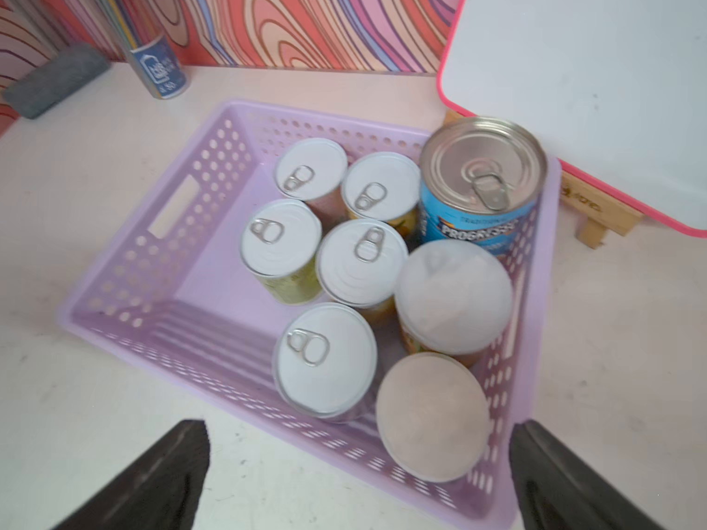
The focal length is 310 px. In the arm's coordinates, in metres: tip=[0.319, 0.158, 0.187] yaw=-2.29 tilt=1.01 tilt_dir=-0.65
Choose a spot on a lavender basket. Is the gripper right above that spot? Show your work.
Lavender basket: at (169, 303)
Where the gripper would land: (383, 450)
Offset right in the image ~ -0.222 m
Offset up in the image ~ 0.125 m
Image right, in the arm's axes = (cos(yaw), sin(yaw)) = (cos(-2.29), sin(-2.29)) = (-0.659, -0.752)
Image up, in the arm's axes = (-sin(yaw), cos(yaw)) = (0.752, -0.659)
Move = offset right * image right + offset up * image up = -0.222 * (-0.659, -0.752) + 0.125 * (0.752, -0.659) = (0.240, 0.085) m
Target = tip + move = (0.319, 0.158) + (0.240, 0.085) = (0.559, 0.243) m
Length of the move = sqrt(0.240**2 + 0.085**2) = 0.255 m
Lined up (within 0.02 m)? 0.255 >= 0.02, so no
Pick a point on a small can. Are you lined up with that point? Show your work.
Small can: at (324, 349)
Where the gripper would land: (383, 450)
Offset right in the image ~ -0.043 m
Offset up in the image ~ 0.060 m
Image right, in the arm's axes = (cos(yaw), sin(yaw)) = (cos(-2.29), sin(-2.29)) = (-0.659, -0.752)
Image up, in the arm's axes = (-sin(yaw), cos(yaw)) = (0.752, -0.659)
Move = offset right * image right + offset up * image up = -0.043 * (-0.659, -0.752) + 0.060 * (0.752, -0.659) = (0.073, -0.007) m
Target = tip + move = (0.319, 0.158) + (0.073, -0.007) = (0.392, 0.151) m
Length of the move = sqrt(0.073**2 + (-0.007)**2) = 0.073 m
Lined up (within 0.02 m)? 0.073 >= 0.02, so no
